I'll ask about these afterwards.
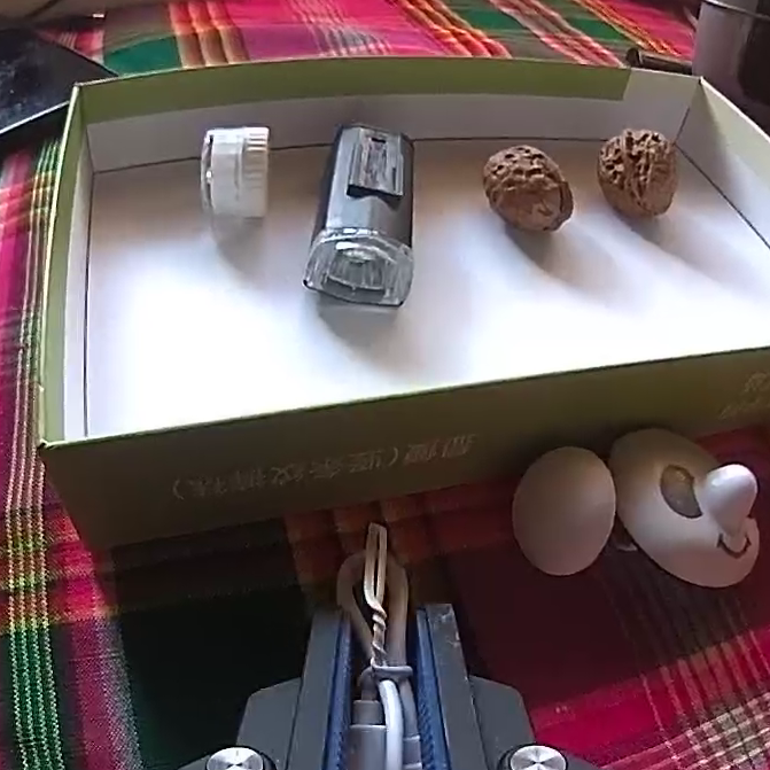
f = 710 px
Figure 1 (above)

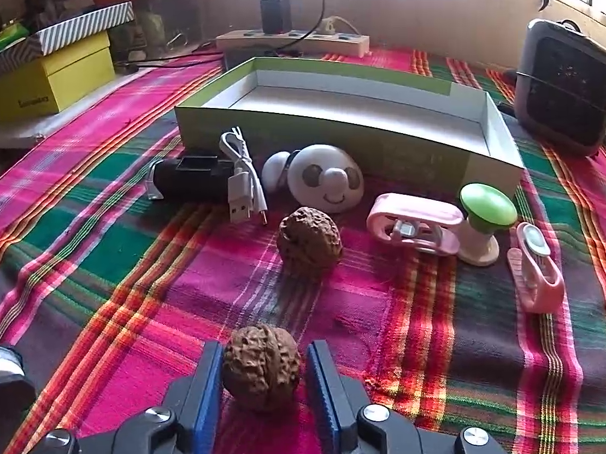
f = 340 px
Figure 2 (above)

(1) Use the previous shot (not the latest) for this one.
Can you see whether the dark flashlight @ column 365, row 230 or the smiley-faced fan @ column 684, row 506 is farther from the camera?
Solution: dark flashlight
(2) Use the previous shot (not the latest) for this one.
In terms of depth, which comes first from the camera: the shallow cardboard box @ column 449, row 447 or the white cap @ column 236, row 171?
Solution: shallow cardboard box
